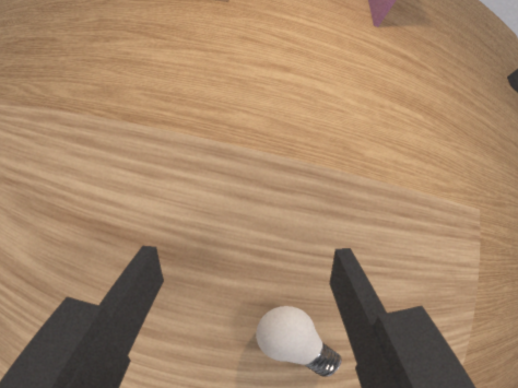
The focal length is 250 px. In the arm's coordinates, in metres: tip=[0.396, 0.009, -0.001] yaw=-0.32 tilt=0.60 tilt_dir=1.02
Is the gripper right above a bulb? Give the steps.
Bulb: pixel (295, 341)
Spot straight below the gripper: (234, 262)
Error right in the picture ~ 0.039 m
Error up in the picture ~ -0.059 m
Picture right, in the arm's axes = (cos(yaw), sin(yaw)) = (cos(-0.32), sin(-0.32)) = (0.949, -0.315)
Picture up, in the arm's axes = (-sin(yaw), cos(yaw)) = (0.315, 0.949)
Move = error right * picture right + error up * picture up = 0.039 * (0.949, -0.315) + (-0.059) * (0.315, 0.949) = (0.018, -0.068) m
Target = tip + move = (0.396, 0.009) + (0.018, -0.068) = (0.414, -0.059) m
Distance to move = sqrt(0.018**2 + (-0.068)**2) = 0.070 m
Lined up (within 0.02 m)? 0.070 >= 0.02, so no
